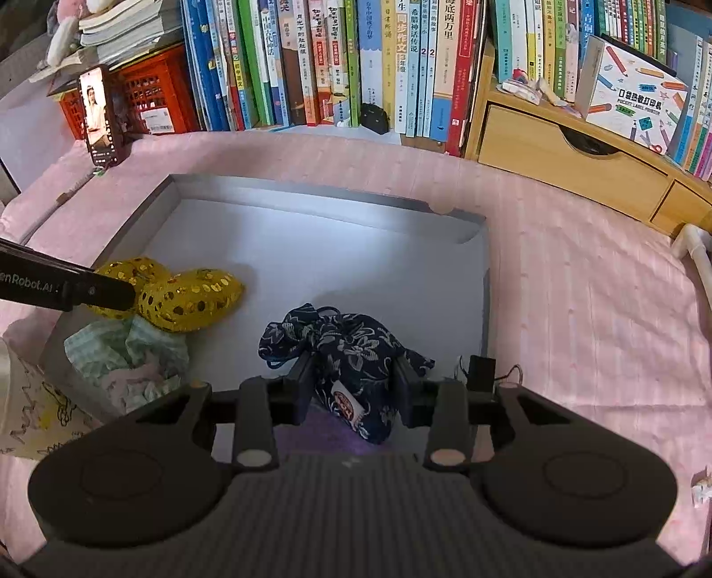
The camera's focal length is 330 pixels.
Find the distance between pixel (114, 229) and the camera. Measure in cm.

29.2

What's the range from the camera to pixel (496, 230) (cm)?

27.3

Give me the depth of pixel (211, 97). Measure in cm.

37.4

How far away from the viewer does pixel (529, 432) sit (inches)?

2.3

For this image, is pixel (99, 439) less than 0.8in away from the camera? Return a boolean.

False

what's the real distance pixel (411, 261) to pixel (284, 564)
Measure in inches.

9.1

